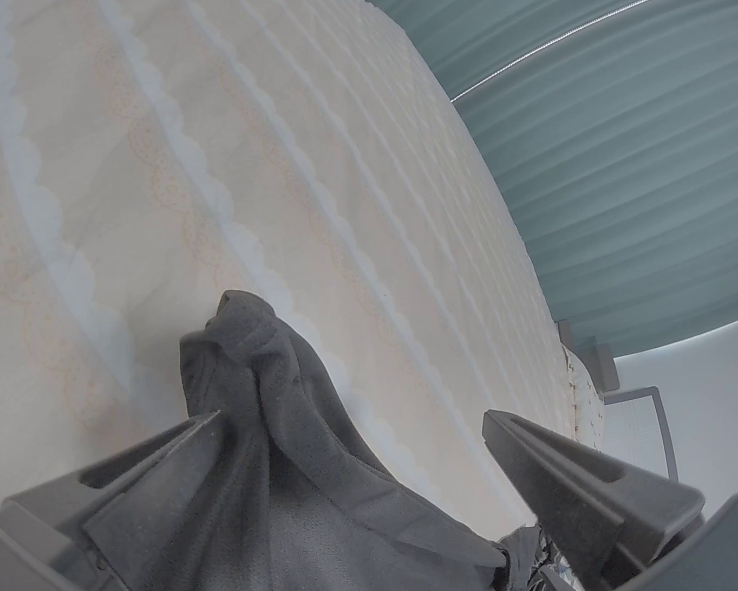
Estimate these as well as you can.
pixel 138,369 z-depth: 8 cm
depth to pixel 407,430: 19 cm
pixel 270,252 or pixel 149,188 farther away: pixel 270,252
